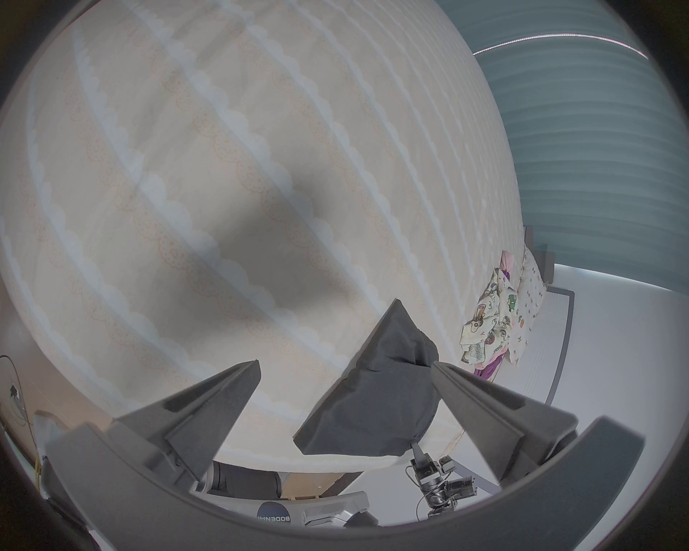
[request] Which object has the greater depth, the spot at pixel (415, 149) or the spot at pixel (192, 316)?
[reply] That's the spot at pixel (415, 149).
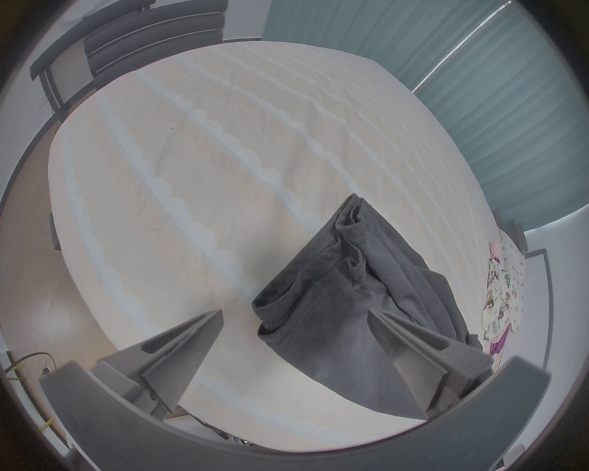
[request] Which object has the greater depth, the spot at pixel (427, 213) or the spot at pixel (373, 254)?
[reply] That's the spot at pixel (427, 213).
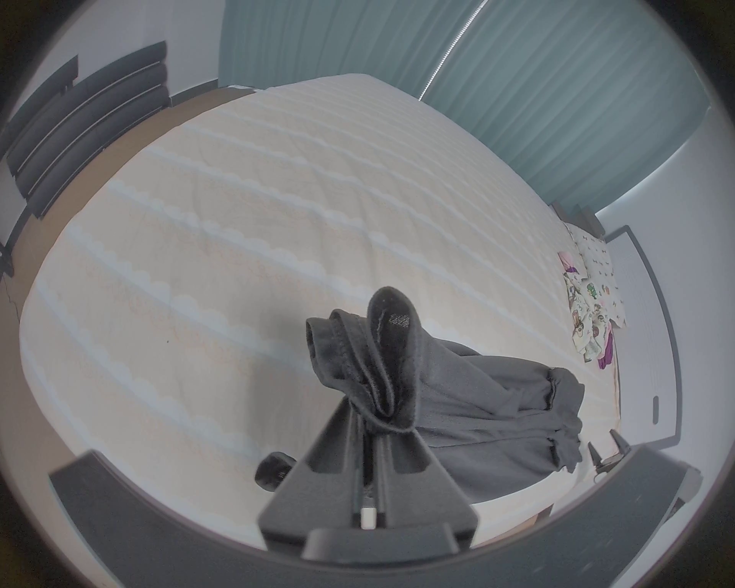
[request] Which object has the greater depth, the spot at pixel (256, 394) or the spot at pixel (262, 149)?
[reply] That's the spot at pixel (262, 149).
